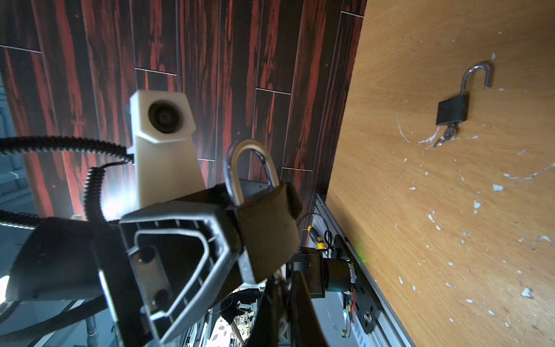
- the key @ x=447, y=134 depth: 0.244m.
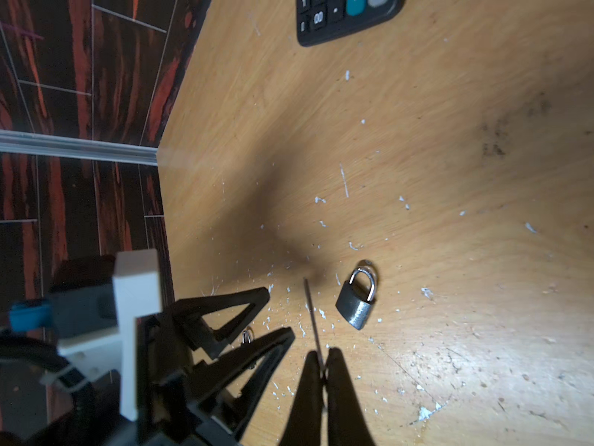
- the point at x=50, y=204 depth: 0.738m.
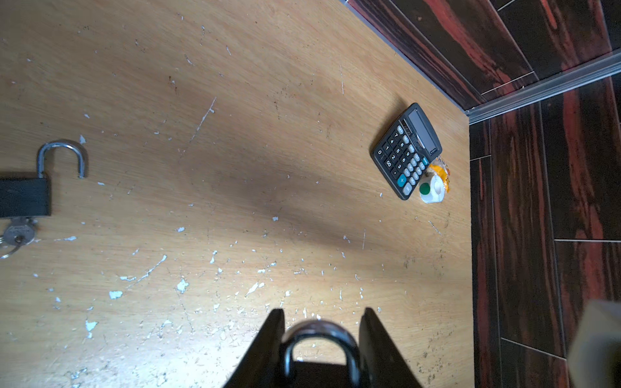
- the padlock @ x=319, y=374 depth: 0.077m.
